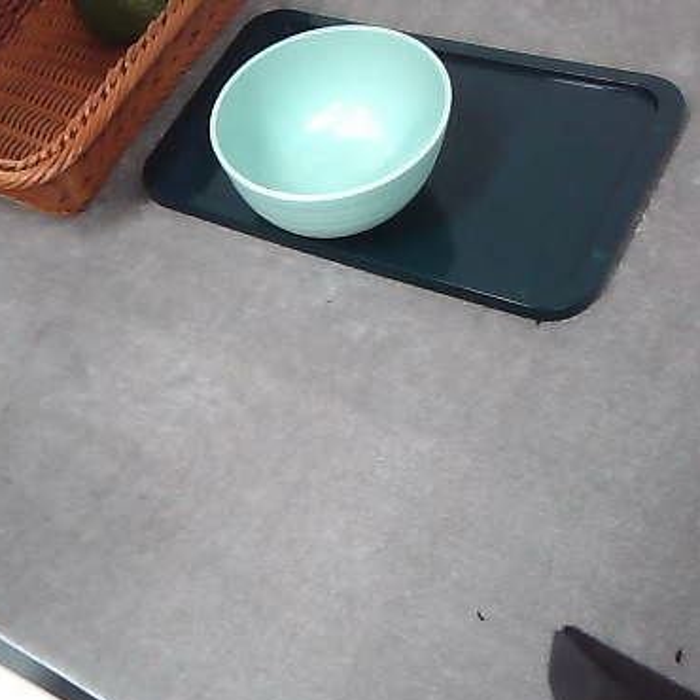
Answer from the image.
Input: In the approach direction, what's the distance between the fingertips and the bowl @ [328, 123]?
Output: Close to 15.8 inches.
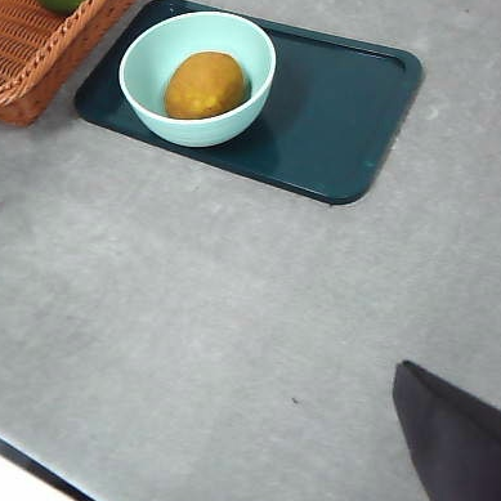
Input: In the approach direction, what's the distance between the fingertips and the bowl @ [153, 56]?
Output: Close to 15.4 inches.
